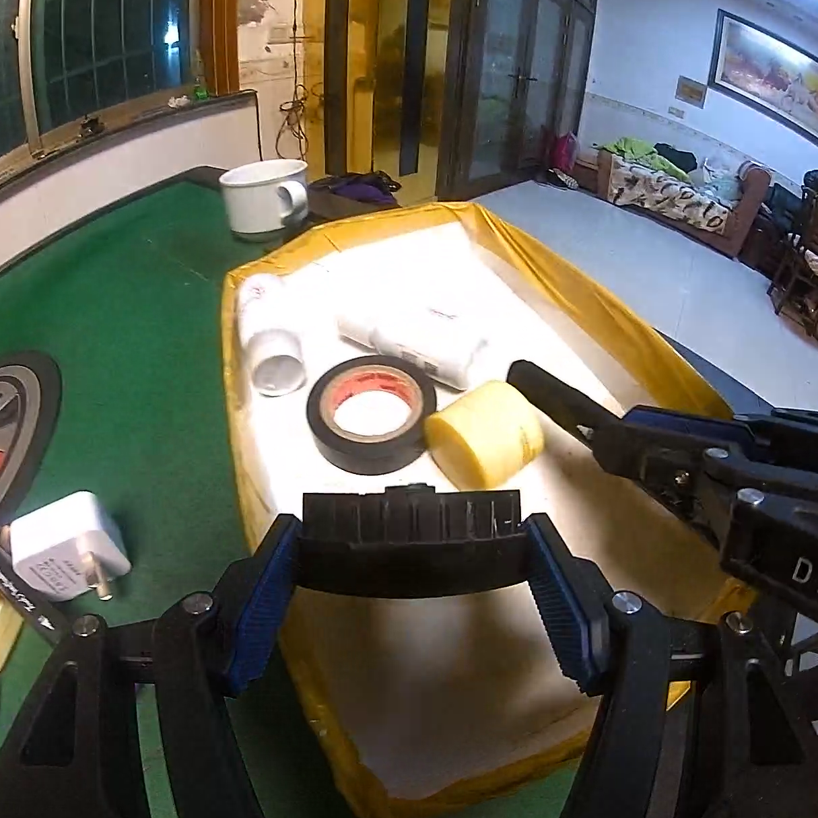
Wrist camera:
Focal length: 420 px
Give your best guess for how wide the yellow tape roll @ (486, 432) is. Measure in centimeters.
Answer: 5 cm
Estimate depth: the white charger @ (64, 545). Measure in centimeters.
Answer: 11 cm
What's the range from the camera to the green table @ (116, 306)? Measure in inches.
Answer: 11 in
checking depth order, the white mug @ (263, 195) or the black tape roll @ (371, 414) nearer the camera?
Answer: the black tape roll
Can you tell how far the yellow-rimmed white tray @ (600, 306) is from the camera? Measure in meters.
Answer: 0.20 m
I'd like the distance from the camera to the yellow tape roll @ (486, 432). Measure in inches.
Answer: 6 in
